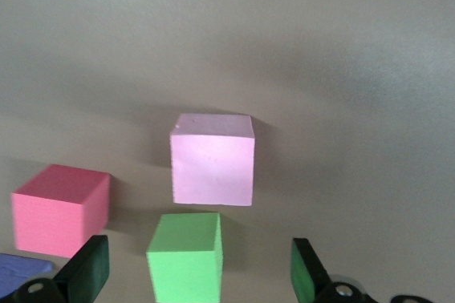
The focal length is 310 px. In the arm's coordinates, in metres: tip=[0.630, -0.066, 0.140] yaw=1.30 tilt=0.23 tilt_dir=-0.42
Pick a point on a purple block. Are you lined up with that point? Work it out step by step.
Purple block: at (7, 272)
Spot straight below the gripper: (210, 180)
Gap right in the picture ~ -0.230 m
Gap up in the picture ~ -0.133 m
Picture right, in the arm's axes = (cos(yaw), sin(yaw)) = (cos(1.30), sin(1.30)) = (0.267, 0.964)
Picture up, in the arm's axes = (-sin(yaw), cos(yaw)) = (-0.964, 0.267)
Move = gap right * picture right + gap up * picture up = -0.230 * (0.267, 0.964) + (-0.133) * (-0.964, 0.267) = (0.067, -0.257) m
New position = tip + move = (0.630, -0.066) + (0.067, -0.257) = (0.697, -0.323) m
Length of the move = sqrt(0.067**2 + (-0.257)**2) = 0.266 m
Lined up (within 0.02 m)? 0.266 >= 0.02, so no
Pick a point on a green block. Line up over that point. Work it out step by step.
Green block: at (184, 254)
Spot straight below the gripper: (210, 180)
Gap right in the picture ~ -0.025 m
Gap up in the picture ~ -0.073 m
Picture right, in the arm's axes = (cos(yaw), sin(yaw)) = (cos(1.30), sin(1.30)) = (0.267, 0.964)
Picture up, in the arm's axes = (-sin(yaw), cos(yaw)) = (-0.964, 0.267)
Move = gap right * picture right + gap up * picture up = -0.025 * (0.267, 0.964) + (-0.073) * (-0.964, 0.267) = (0.064, -0.044) m
New position = tip + move = (0.630, -0.066) + (0.064, -0.044) = (0.694, -0.110) m
Length of the move = sqrt(0.064**2 + (-0.044)**2) = 0.078 m
Lined up before the move (within 0.02 m)? 0.078 >= 0.02, so no
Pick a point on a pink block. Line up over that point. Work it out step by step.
Pink block: at (61, 208)
Spot straight below the gripper: (210, 180)
Gap right in the picture ~ -0.128 m
Gap up in the picture ~ -0.027 m
Picture right, in the arm's axes = (cos(yaw), sin(yaw)) = (cos(1.30), sin(1.30)) = (0.267, 0.964)
Picture up, in the arm's axes = (-sin(yaw), cos(yaw)) = (-0.964, 0.267)
Move = gap right * picture right + gap up * picture up = -0.128 * (0.267, 0.964) + (-0.027) * (-0.964, 0.267) = (-0.008, -0.131) m
New position = tip + move = (0.630, -0.066) + (-0.008, -0.131) = (0.622, -0.197) m
Length of the move = sqrt((-0.008)**2 + (-0.131)**2) = 0.131 m
Lined up before the move (within 0.02 m)? 0.131 >= 0.02, so no
